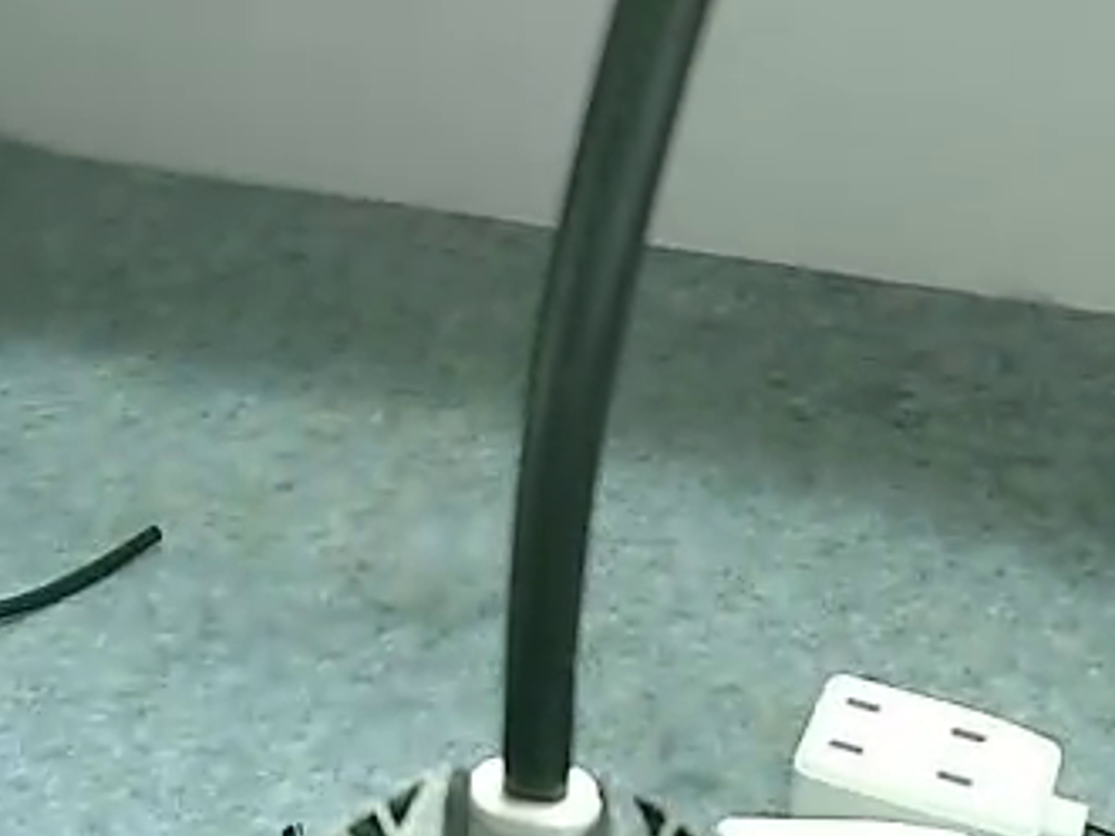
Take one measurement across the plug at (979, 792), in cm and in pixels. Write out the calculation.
Real size ≈ 5.5 cm
Endpoints: (804, 736), (1083, 825)
Size in pixels = √((1083 − 804)² + (825 − 736)²) = 293 px
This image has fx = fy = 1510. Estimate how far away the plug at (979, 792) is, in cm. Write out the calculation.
Depth = focal length × real size ÷ size in pixels = 1510 × 5.5 ÷ 293 = 28.3 cm
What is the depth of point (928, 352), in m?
0.441
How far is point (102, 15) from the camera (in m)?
0.587
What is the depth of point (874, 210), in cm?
46.6
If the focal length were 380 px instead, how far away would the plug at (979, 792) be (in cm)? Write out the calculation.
Depth = focal length × real size ÷ size in pixels = 380 × 5.5 ÷ 293 = 7.1 cm
